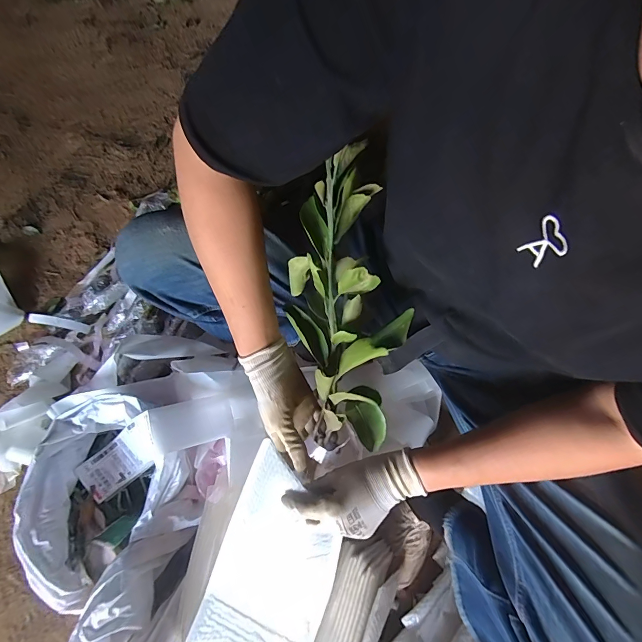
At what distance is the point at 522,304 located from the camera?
0.276 m

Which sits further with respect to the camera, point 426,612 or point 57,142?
point 57,142

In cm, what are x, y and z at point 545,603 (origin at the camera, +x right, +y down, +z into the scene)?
(23.1, 29.1, 37.8)

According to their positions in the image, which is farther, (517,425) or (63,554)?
(63,554)

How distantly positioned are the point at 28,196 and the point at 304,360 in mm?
826

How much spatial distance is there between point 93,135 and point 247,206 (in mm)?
856

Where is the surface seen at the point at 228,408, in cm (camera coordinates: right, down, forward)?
(-15.7, 14.9, 62.3)

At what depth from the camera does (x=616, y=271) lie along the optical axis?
208 millimetres

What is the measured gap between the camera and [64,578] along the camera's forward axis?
57.4cm

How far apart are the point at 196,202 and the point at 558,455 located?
43.1cm

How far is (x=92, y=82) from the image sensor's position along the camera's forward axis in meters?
0.987

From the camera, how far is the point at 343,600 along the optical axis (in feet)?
1.814

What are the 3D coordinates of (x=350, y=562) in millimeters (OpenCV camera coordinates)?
(46, 373, 567)

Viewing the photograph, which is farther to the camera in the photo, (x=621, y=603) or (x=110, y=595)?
(x=110, y=595)

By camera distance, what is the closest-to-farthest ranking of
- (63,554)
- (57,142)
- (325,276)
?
(325,276) → (63,554) → (57,142)

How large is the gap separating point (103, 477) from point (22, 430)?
207mm

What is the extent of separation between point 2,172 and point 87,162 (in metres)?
0.208

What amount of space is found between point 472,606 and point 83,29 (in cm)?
158.0

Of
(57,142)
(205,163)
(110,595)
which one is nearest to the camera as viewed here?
(205,163)

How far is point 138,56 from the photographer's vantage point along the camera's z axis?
100.3 cm

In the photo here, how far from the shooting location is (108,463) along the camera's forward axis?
0.681m

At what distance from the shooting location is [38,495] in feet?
1.937

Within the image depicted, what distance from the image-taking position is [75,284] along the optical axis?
0.842 meters
